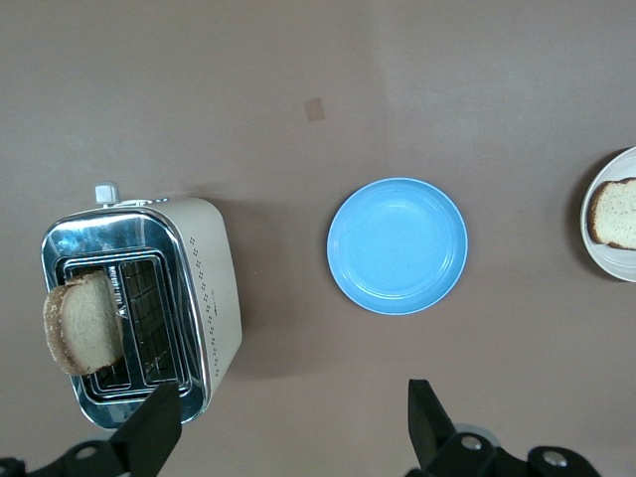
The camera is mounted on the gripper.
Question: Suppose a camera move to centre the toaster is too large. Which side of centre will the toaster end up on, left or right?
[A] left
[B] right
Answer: [B]

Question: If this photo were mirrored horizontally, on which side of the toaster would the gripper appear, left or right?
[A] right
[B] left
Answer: [B]

